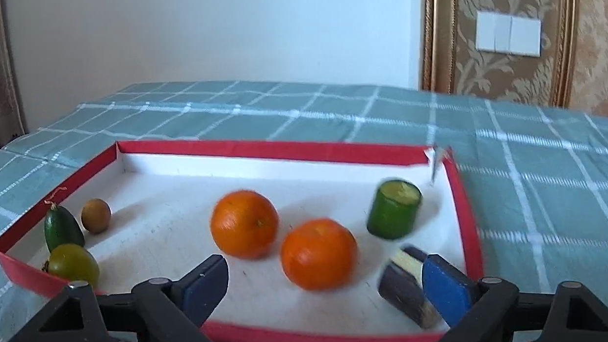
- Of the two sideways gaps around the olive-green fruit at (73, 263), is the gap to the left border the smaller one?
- yes
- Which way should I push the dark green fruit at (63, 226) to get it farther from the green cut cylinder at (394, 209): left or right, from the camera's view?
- left
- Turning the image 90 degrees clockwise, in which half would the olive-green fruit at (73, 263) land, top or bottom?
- top
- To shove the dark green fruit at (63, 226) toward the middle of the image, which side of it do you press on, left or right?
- left
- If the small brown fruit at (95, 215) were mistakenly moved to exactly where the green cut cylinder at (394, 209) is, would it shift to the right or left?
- right
